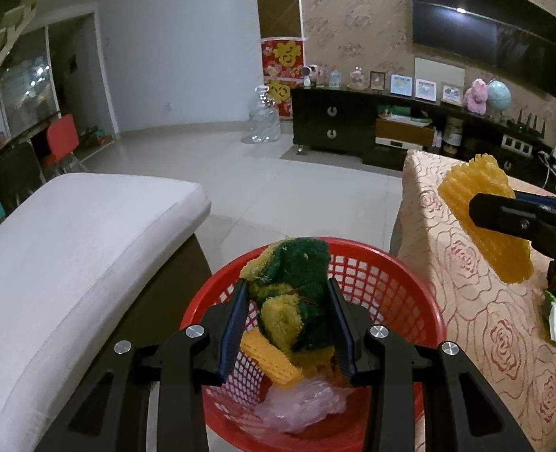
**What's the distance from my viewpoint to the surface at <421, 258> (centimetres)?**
approx. 32.6 centimetres

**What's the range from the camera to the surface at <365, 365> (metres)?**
approx. 0.063 metres

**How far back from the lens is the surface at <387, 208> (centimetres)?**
approx. 105.3 centimetres

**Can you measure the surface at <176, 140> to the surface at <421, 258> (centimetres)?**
approx. 233.2 centimetres

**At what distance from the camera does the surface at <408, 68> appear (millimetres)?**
approx. 1246 millimetres

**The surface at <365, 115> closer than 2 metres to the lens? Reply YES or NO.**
YES

